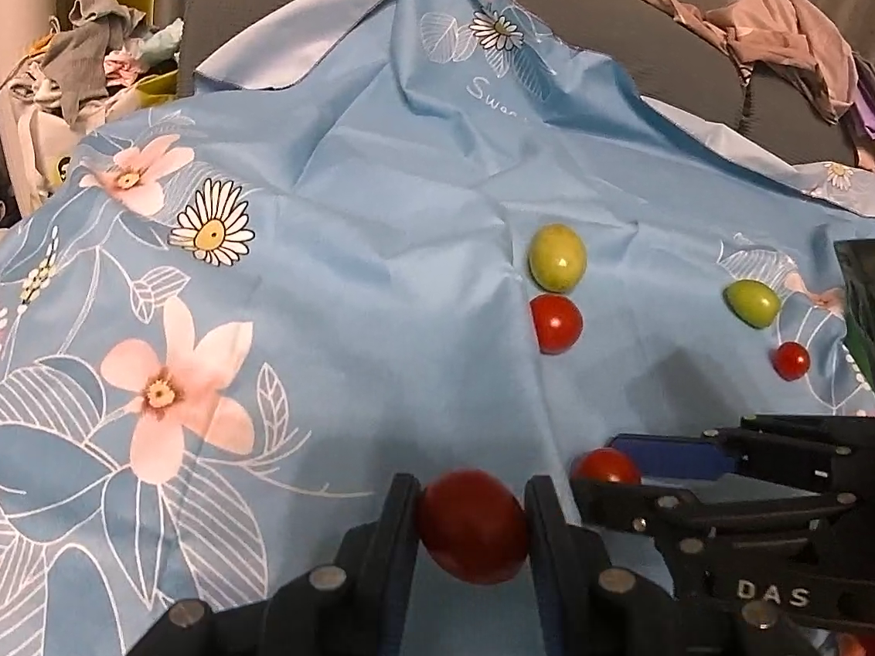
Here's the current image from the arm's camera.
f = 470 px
**Would the blue cloth seen at (293, 275) appear on the right or left if this photo were shown unmirrored? Format: JSON**
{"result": "left"}

**If the arm must approach the red tomato seen at (469, 522) from the side without crossing over the green fruit seen at (748, 299) in the image, should it come from the right or left? Format: JSON**
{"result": "left"}

**Scanning the picture left to right like English text, which would you reach first, the green fruit seen at (748, 299) or the red tomato seen at (469, 522)? Format: JSON**
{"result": "the red tomato"}

**Suppose we store range-from-camera for the red tomato seen at (469, 522) and the green fruit seen at (748, 299). Which gets the maximum of the two ranges, the green fruit seen at (748, 299) or the red tomato seen at (469, 522)? Format: JSON**
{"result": "the green fruit"}

